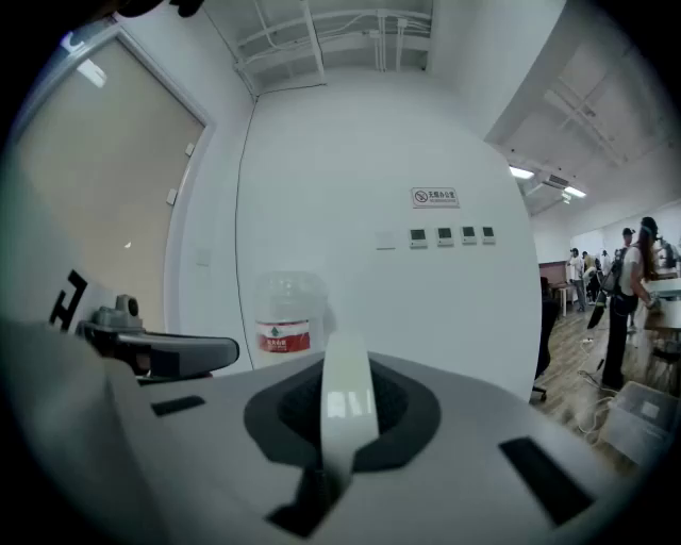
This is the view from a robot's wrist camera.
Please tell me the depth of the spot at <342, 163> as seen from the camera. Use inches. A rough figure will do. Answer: ~31 inches
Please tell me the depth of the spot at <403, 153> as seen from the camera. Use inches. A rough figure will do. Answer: ~30 inches
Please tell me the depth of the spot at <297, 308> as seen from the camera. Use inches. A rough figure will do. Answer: ~19 inches
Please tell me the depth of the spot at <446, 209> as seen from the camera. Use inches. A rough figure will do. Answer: ~27 inches
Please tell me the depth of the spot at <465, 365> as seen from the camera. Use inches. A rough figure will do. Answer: ~23 inches
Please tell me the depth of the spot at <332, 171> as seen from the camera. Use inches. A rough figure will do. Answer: ~31 inches
